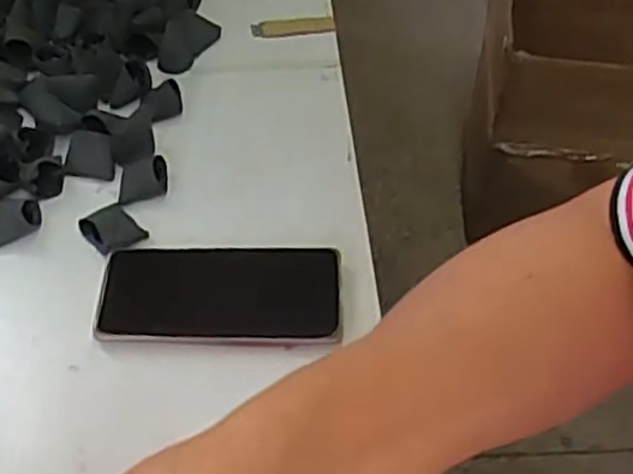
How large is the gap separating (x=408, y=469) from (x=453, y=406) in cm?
2.7

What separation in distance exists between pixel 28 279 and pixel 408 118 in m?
1.417

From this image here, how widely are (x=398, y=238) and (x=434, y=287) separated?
1274 millimetres

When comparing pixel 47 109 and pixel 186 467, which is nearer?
pixel 186 467

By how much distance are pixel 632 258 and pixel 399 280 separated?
115.0 cm

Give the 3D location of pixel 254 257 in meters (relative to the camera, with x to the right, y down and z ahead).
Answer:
(-0.044, 0.014, 0.564)

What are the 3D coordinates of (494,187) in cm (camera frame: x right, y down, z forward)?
(29.7, -8.3, 139.3)

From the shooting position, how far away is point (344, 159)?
64.6cm

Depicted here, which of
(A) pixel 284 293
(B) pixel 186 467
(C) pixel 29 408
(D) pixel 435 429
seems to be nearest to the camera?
(B) pixel 186 467

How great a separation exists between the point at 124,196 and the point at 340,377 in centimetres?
38.5

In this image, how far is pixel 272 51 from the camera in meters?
0.745

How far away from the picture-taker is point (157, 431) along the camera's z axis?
0.484m

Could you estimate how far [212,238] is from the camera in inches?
22.48

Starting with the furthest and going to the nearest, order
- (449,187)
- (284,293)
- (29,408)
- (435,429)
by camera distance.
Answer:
(449,187)
(284,293)
(29,408)
(435,429)

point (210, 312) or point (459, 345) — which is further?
point (210, 312)

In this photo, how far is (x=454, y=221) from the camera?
1681mm

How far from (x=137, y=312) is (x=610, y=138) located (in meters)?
1.014

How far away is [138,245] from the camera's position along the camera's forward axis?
57.1cm

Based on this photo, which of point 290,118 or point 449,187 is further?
point 449,187

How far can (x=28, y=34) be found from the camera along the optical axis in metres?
0.705

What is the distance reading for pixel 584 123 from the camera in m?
1.319

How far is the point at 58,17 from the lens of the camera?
71.3 cm

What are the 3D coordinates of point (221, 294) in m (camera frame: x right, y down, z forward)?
(-0.064, 0.039, 0.541)
